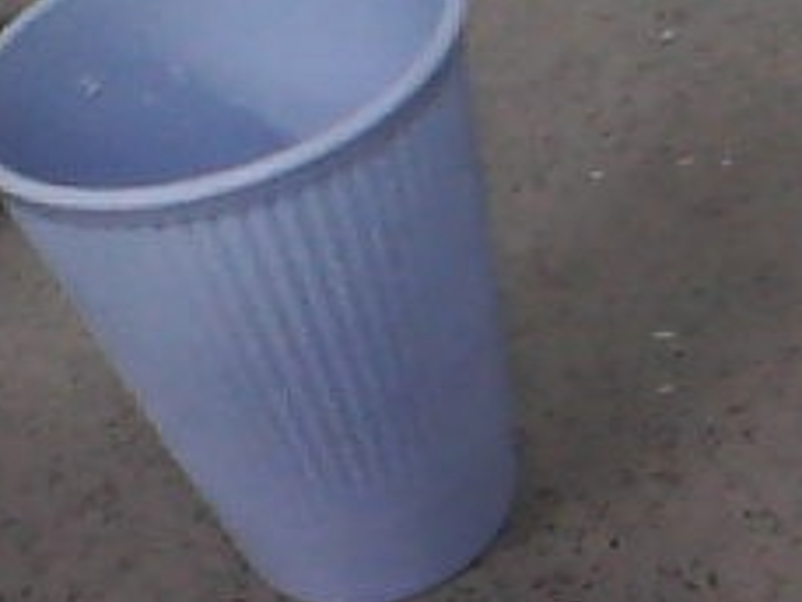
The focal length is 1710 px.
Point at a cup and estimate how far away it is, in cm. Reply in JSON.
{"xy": [218, 124], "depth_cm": 30.8}
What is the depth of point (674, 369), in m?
0.343
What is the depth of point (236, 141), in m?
0.310
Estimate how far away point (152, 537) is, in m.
0.339
